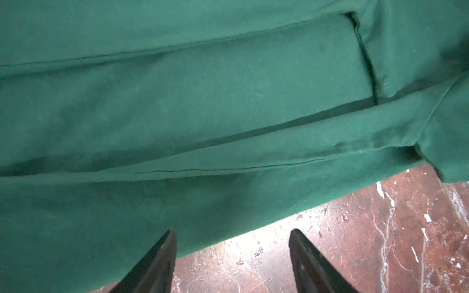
- How far does the green cloth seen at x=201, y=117 sit to either side of the jaws, in centimetres? Return JSON. Use signs: + is left.
- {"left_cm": 2.6}
- How far forward of the tool tip is the green cloth, along the tool axis, in centimetres? Return JSON.
- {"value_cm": 7.4}
- wrist camera vertical offset from the gripper axis to the green cloth
(in centimetres) Return JSON. Count down as positive.
- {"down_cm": -4.5}
